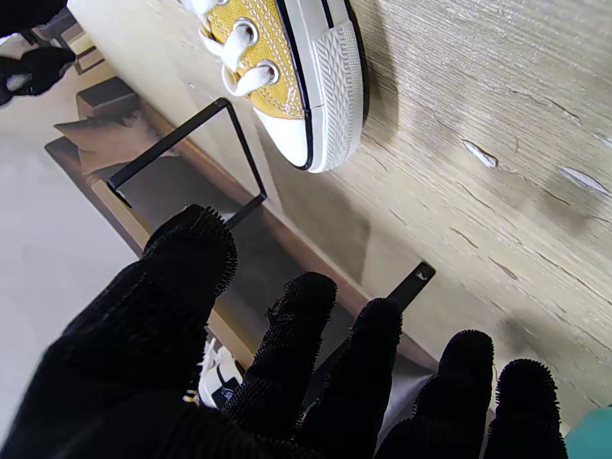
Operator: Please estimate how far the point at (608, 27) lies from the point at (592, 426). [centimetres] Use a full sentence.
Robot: The point at (608, 27) and the point at (592, 426) sit about 21.9 centimetres from each other.
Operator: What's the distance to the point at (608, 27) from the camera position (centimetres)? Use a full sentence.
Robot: Along the camera's viewing axis, the point at (608, 27) is 9.6 centimetres out.
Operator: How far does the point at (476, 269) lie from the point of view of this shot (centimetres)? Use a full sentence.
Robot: Along the camera's viewing axis, the point at (476, 269) is 23.2 centimetres out.
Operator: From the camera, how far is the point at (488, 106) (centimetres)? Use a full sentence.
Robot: The point at (488, 106) appears at a camera distance of 14.2 centimetres.
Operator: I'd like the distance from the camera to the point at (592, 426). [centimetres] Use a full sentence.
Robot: In camera coordinates, the point at (592, 426) has a depth of 19.5 centimetres.
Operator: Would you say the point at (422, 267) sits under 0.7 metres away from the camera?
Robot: yep
